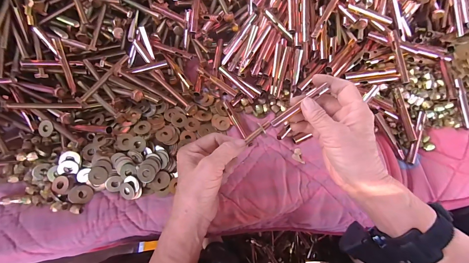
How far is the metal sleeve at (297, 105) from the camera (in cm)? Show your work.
Edges: (271, 125), (327, 84)
True size ≈ 8.5 cm
Size in pixels = √((327 − 271)² + (125 − 84)²) = 69 px
Focal length ≈ 240 px
Distance = focal length × true size / size in pixels = 240 × 8.5 / 69 = 29.6 cm
